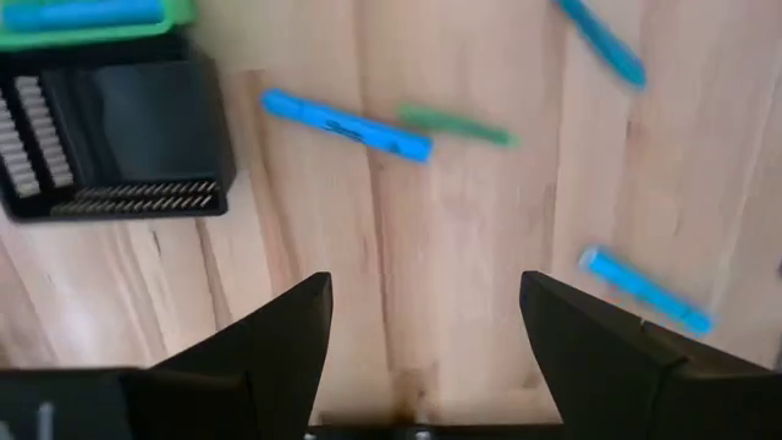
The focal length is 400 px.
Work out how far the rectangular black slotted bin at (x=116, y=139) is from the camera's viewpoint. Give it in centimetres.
30
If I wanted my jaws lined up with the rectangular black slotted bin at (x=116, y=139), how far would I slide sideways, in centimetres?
22 left
